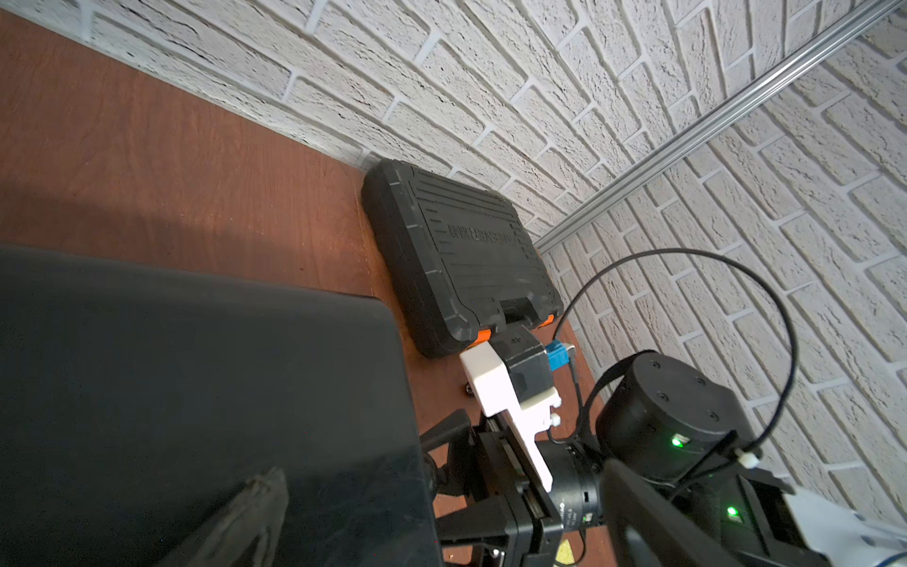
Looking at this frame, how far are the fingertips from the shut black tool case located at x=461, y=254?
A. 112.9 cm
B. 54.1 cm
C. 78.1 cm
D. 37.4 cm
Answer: D
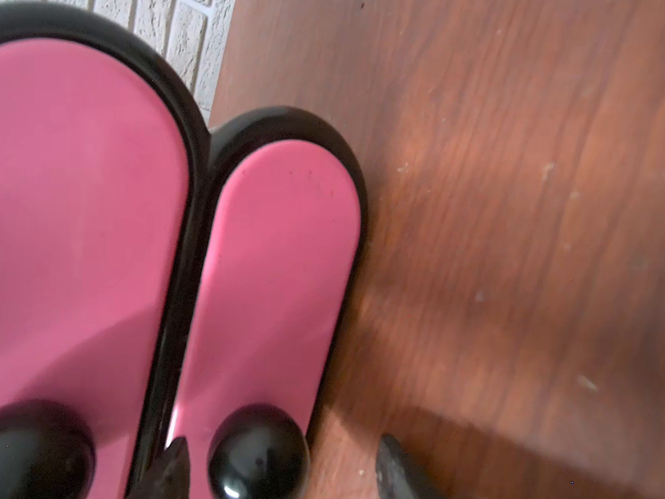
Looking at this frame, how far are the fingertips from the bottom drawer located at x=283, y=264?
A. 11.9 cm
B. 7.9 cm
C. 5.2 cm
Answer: C
